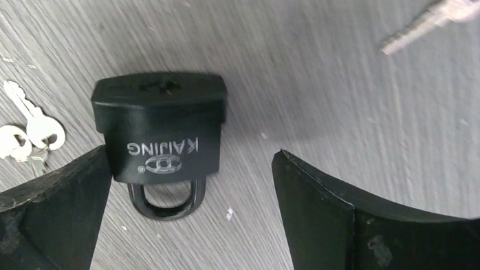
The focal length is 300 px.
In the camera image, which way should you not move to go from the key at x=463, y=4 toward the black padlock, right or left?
Right.

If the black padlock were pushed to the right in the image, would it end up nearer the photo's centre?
Yes.

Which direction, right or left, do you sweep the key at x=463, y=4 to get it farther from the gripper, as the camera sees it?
Right.

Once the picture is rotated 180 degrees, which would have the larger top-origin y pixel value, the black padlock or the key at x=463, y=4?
The key.

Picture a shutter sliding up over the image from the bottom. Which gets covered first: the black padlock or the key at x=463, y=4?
The black padlock.

